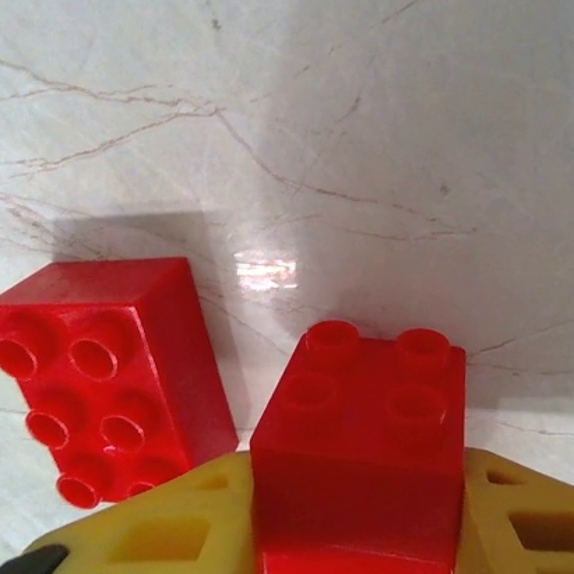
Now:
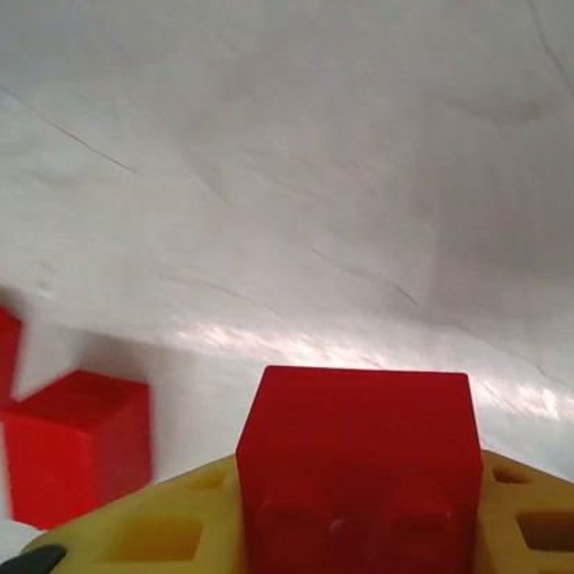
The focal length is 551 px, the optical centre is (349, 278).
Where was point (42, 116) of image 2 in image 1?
out of view
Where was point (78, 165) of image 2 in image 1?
out of view
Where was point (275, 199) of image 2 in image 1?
out of view
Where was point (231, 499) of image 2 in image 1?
on the gripper
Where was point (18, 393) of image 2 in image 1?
out of view
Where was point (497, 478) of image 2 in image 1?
on the gripper
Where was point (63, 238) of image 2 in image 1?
out of view
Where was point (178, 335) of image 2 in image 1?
out of view
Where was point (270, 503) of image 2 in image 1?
on the gripper
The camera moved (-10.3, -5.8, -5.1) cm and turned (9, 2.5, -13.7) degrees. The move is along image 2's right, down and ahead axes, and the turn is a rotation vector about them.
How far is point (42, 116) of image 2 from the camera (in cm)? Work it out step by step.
In image 1: out of view, so can't triangulate
Depth by eye: about 16.6 cm
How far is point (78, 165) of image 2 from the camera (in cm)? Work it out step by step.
In image 1: out of view, so can't triangulate
Depth by eye: about 16.7 cm
